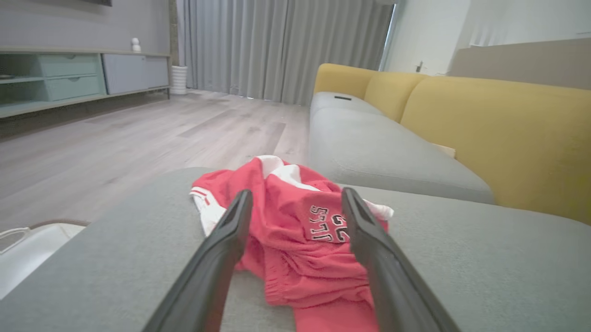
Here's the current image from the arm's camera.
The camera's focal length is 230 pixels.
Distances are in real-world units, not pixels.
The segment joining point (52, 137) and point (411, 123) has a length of two hundred twenty-seven centimetres.
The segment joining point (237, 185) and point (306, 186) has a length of nine centimetres.
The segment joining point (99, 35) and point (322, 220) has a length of two hundred eighty-six centimetres.
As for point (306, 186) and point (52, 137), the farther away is point (52, 137).
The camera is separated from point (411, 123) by one hundred forty-five centimetres.
